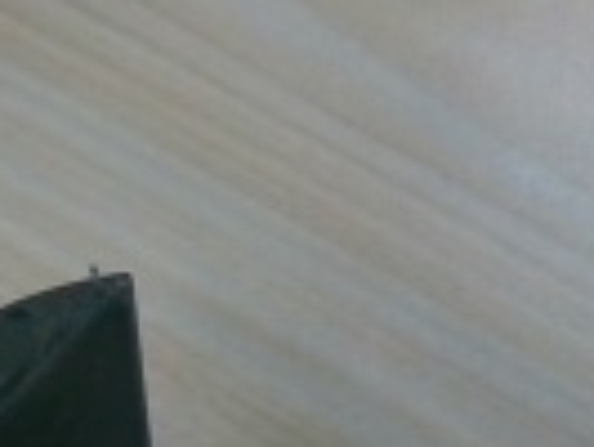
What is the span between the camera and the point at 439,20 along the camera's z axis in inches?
5.39

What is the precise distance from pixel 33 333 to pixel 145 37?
0.251 ft

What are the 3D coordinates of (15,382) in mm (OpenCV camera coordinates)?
(-19, 11, 72)

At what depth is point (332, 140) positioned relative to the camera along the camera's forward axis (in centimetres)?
13.3

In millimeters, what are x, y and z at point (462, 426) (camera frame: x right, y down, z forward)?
(20, 24, 113)

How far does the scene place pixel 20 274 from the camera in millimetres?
135

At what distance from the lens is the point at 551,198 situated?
122 mm

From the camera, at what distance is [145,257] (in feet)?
0.432

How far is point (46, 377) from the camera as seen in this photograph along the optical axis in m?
0.075

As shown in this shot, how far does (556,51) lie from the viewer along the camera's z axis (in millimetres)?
131

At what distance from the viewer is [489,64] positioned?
13.2 cm

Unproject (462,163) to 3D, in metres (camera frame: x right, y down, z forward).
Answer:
(0.022, -0.008, 0.127)

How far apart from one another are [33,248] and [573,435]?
7.4 cm

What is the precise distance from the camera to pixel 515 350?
115 mm

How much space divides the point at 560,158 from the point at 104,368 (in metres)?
0.068
